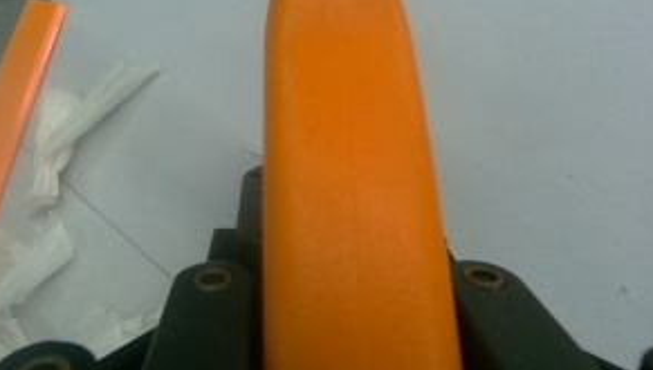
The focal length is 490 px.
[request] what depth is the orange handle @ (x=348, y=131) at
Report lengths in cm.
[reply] 7.6cm
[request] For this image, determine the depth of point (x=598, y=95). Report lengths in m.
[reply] 0.193m
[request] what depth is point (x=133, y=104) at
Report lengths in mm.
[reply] 185mm
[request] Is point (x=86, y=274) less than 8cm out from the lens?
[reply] No
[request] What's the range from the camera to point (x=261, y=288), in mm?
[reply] 81mm
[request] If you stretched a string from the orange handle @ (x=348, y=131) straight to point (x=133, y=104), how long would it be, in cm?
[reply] 13.7cm
